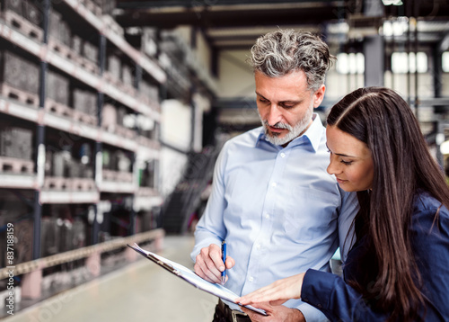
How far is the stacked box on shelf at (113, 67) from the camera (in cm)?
619.9
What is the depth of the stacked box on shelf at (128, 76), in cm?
677.0
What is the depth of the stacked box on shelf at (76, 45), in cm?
519.1
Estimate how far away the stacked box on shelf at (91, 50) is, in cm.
544.9
